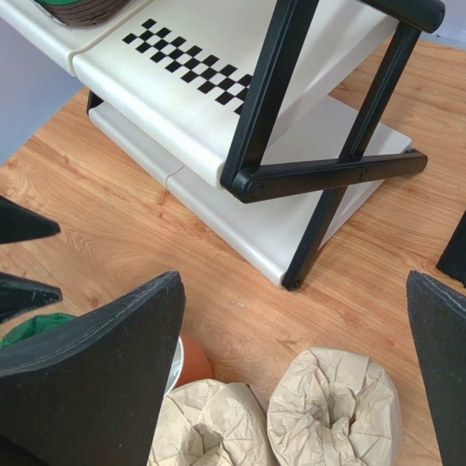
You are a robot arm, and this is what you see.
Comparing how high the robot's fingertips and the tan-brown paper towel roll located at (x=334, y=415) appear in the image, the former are higher.
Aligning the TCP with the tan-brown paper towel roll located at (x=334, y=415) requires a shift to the right.
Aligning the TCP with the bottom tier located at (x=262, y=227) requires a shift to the left.
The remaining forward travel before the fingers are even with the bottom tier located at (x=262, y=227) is 24.5 centimetres.
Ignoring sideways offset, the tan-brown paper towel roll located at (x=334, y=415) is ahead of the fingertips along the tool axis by 1.5 centimetres.
